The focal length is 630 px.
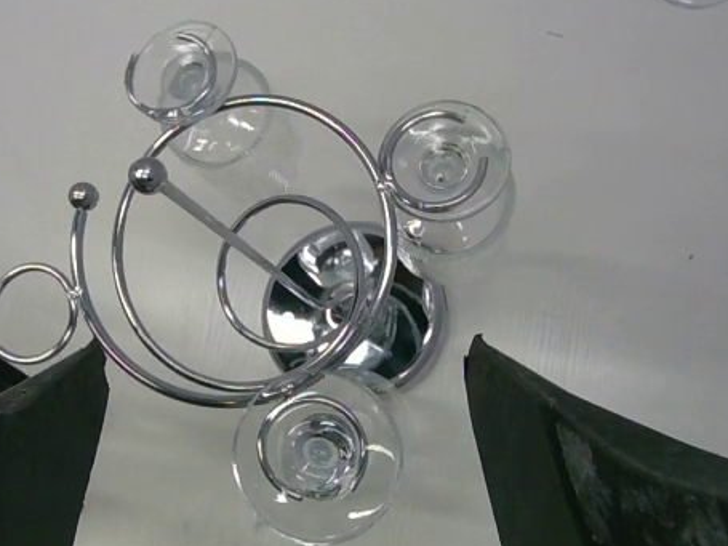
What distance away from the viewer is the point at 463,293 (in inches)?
19.52

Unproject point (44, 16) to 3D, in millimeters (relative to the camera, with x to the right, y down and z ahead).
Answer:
(-340, -273, 639)

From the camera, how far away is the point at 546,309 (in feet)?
1.581

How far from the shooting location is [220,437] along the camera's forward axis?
0.503 m

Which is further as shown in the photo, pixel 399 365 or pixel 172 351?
pixel 172 351

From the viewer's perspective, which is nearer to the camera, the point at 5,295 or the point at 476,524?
the point at 476,524

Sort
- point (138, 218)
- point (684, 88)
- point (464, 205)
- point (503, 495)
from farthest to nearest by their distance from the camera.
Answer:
1. point (138, 218)
2. point (684, 88)
3. point (464, 205)
4. point (503, 495)

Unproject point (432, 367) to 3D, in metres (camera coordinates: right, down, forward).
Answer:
(0.052, 0.072, 0.487)

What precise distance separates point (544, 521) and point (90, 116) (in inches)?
24.06

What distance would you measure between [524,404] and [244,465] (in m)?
0.176

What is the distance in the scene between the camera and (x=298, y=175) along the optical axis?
543 millimetres

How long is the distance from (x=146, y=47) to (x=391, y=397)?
30.5 centimetres

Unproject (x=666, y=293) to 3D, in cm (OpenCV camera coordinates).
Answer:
(21.7, 1.5, 47.0)

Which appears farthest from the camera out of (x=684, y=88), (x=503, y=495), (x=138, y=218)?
(x=138, y=218)

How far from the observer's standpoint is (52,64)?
0.623m

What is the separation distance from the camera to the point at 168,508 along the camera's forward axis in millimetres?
496

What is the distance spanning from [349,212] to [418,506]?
0.237m

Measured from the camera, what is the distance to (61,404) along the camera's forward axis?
11.7cm

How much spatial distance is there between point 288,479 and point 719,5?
0.497 m

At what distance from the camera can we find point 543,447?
10.3cm

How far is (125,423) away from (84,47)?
383 mm

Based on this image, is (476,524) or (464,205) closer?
(464,205)

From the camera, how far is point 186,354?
20.64 inches
